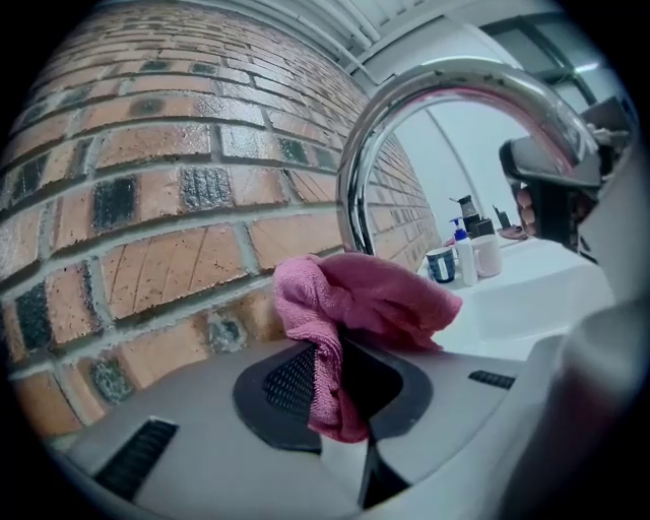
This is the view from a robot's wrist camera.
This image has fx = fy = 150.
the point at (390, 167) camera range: 0.528 m
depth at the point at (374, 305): 0.099 m
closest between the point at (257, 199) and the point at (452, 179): the point at (257, 199)
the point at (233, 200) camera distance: 0.122 m
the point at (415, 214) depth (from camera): 0.609 m
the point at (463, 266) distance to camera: 0.306 m
